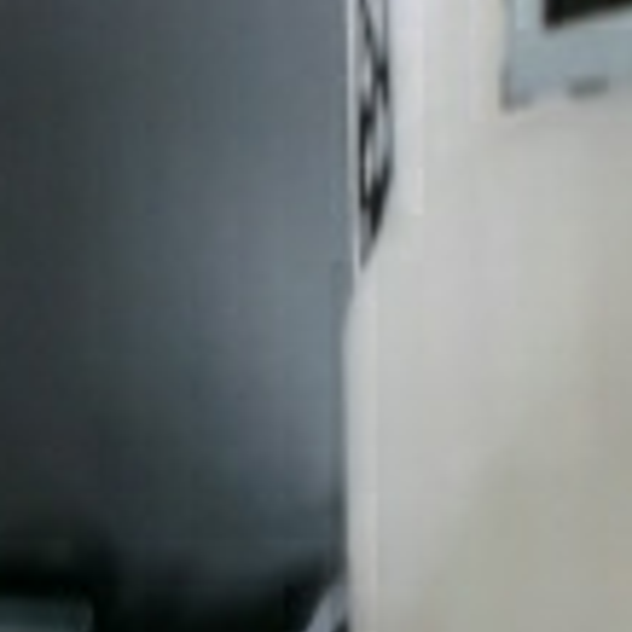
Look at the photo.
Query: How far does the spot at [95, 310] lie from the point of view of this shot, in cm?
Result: Maybe 37.7 centimeters.
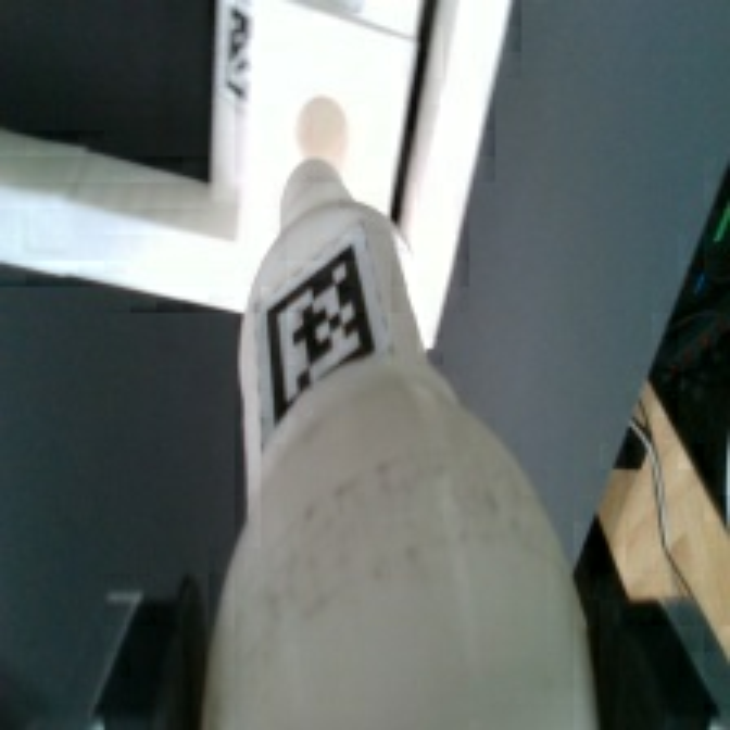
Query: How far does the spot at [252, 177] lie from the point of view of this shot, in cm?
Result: Maybe 19.3 centimeters.
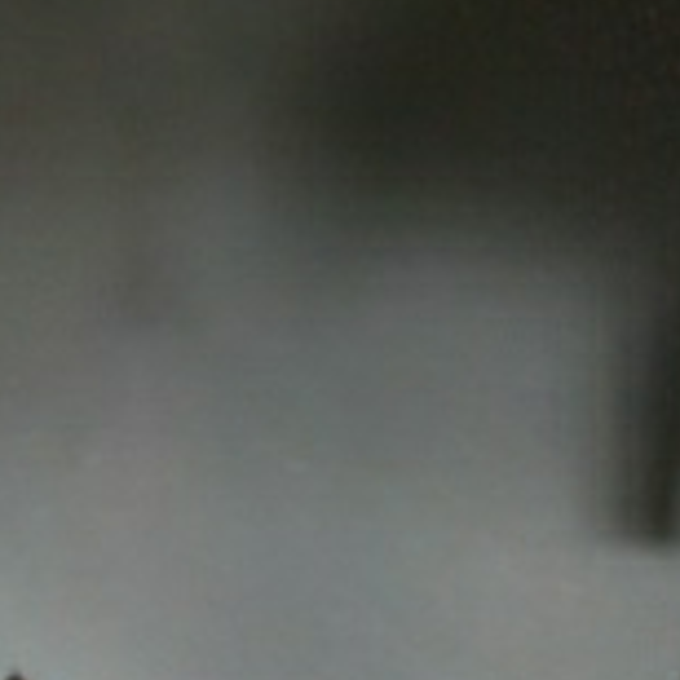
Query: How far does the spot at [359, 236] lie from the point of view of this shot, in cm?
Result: Maybe 11.1 centimeters.
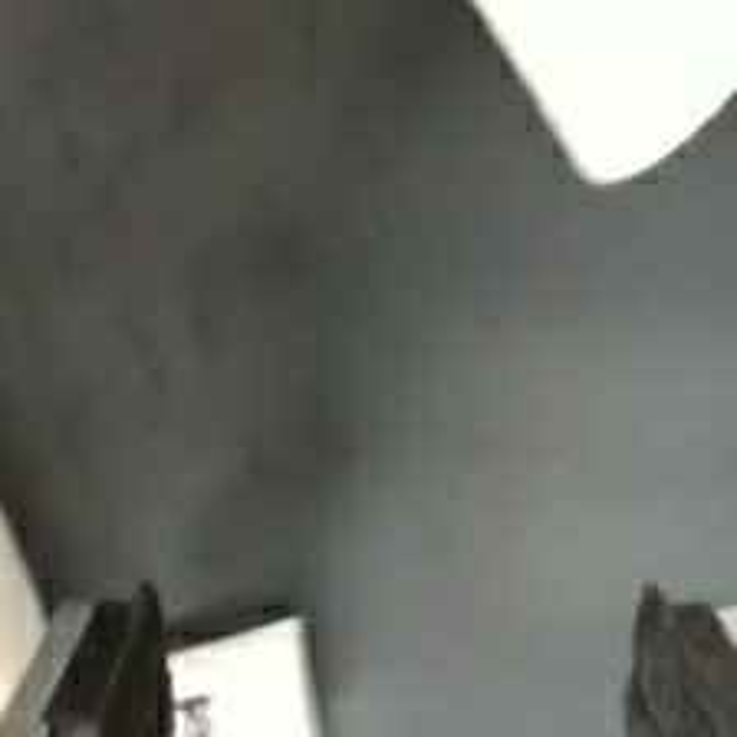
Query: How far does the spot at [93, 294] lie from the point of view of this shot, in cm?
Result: Maybe 19.3 centimeters.
